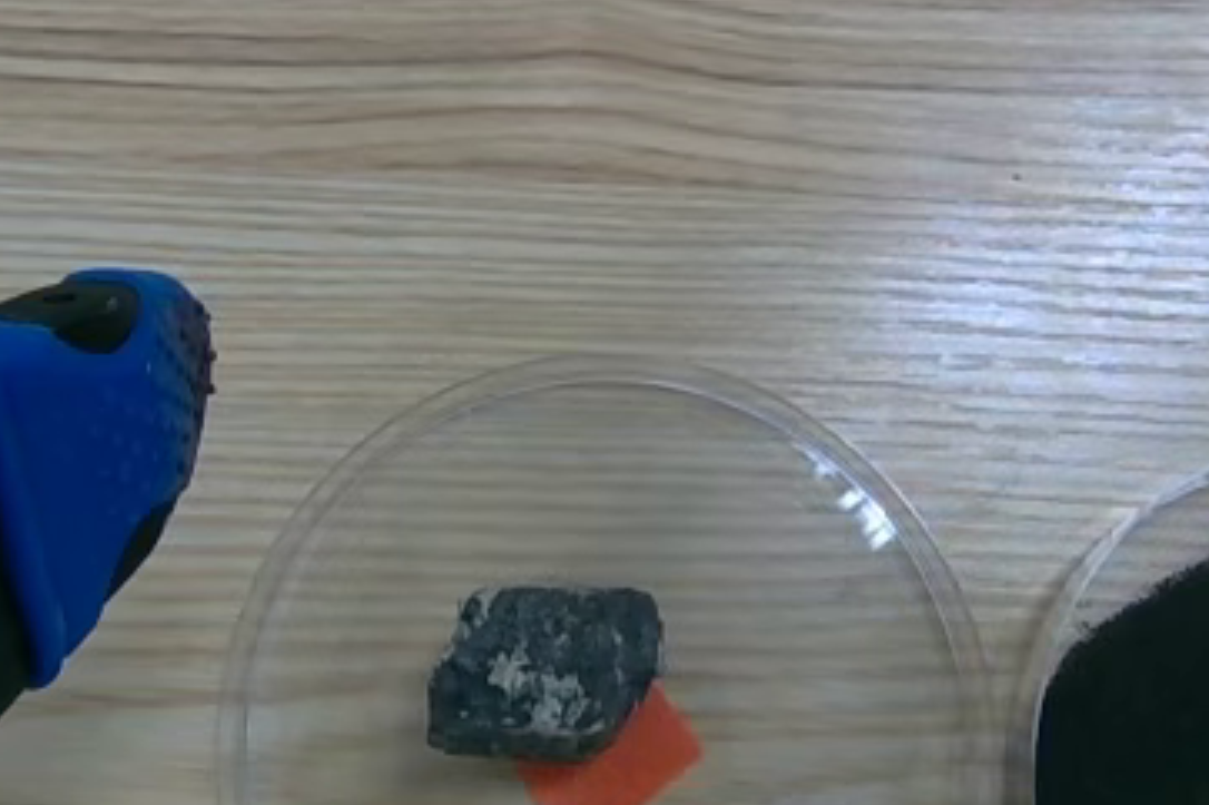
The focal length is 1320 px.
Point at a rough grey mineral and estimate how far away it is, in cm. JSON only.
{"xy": [546, 676], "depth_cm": 14.6}
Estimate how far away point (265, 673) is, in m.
0.17
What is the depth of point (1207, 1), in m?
0.20
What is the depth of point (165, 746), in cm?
16.5
